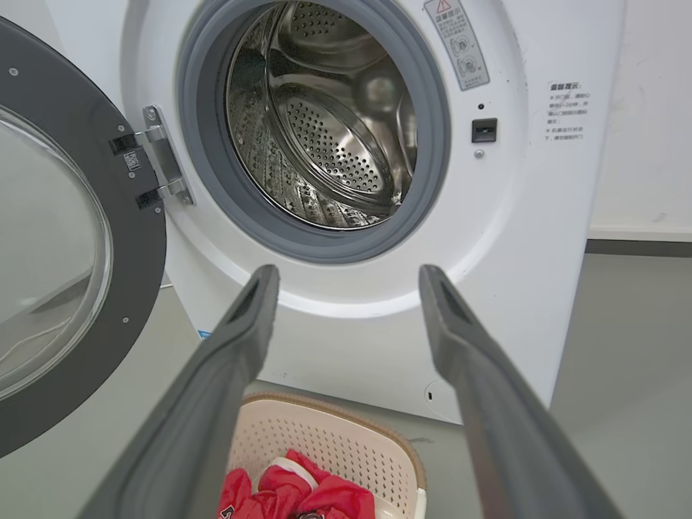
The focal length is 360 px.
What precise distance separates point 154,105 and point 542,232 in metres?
0.489

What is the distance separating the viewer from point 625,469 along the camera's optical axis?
1.645ft

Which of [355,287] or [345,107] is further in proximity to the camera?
[345,107]

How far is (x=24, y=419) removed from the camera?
0.399m

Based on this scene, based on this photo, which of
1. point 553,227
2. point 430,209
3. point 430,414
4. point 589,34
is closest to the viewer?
point 589,34

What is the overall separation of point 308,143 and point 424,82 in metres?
0.512

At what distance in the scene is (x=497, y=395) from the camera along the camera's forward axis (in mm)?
69

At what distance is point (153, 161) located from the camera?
0.474 m

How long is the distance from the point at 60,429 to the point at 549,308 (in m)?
0.936

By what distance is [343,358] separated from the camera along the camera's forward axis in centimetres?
57.5

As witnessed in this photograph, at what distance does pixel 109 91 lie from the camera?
1.462ft

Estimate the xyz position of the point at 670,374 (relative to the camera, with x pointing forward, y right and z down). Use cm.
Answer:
(61.4, 57.1, 20.3)

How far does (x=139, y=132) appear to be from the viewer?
45.2cm

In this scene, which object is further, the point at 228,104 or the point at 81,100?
the point at 228,104

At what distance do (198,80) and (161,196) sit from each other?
0.166 meters

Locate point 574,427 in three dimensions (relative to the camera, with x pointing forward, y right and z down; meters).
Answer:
(0.565, 0.365, 0.269)

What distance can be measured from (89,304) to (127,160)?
0.616ft

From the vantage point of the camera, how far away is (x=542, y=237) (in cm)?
35.7

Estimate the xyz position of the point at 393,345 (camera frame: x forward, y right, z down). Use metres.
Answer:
(0.517, 0.067, 0.124)

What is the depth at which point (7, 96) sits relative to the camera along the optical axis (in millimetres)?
334

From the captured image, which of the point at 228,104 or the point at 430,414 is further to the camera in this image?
the point at 430,414

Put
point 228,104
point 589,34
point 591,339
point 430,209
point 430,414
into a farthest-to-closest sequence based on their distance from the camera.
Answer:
point 591,339
point 430,414
point 228,104
point 430,209
point 589,34

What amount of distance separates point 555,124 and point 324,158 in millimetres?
577
